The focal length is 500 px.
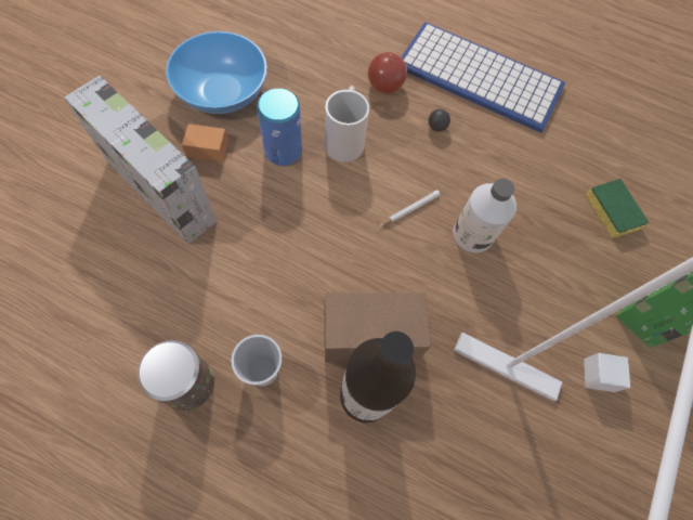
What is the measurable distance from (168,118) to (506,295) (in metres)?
0.657

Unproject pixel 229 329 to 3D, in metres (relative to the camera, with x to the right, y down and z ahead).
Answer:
(-0.176, 0.105, 0.743)

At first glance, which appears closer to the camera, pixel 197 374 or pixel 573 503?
pixel 197 374

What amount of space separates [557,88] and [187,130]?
68.5cm

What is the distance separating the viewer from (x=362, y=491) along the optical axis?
2.189 ft

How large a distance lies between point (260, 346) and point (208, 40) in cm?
57.6

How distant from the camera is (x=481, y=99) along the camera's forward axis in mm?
925

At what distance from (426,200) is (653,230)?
15.54 inches

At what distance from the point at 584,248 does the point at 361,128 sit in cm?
42.1

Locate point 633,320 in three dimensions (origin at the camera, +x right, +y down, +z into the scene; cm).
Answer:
(43.8, 9.2, 75.7)

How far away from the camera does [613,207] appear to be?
32.84 inches

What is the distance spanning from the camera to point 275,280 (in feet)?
2.553

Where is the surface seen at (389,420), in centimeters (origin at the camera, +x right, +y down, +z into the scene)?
(6.1, 22.8, 70.5)

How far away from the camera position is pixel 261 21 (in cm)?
99.1

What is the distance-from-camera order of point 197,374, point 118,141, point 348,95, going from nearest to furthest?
point 197,374 < point 118,141 < point 348,95

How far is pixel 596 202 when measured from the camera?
849 mm

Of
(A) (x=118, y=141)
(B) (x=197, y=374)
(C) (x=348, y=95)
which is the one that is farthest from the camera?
(C) (x=348, y=95)

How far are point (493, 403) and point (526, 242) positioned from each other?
10.84 inches

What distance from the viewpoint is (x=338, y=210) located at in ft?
2.731

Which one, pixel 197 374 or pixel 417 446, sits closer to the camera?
pixel 197 374

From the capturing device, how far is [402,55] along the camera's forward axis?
95.8cm

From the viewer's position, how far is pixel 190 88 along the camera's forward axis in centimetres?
90.1
